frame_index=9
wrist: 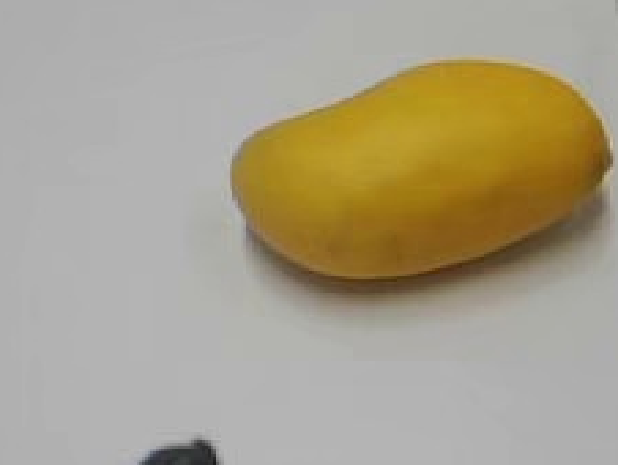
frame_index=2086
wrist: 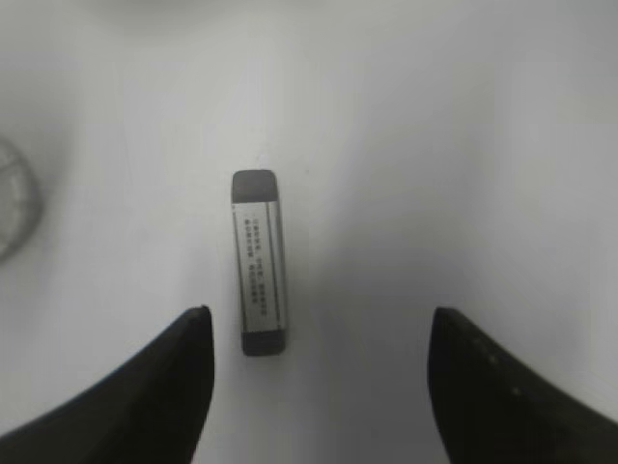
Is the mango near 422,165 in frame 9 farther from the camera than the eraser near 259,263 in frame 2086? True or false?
True.
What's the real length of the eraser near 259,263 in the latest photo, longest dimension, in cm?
6.8
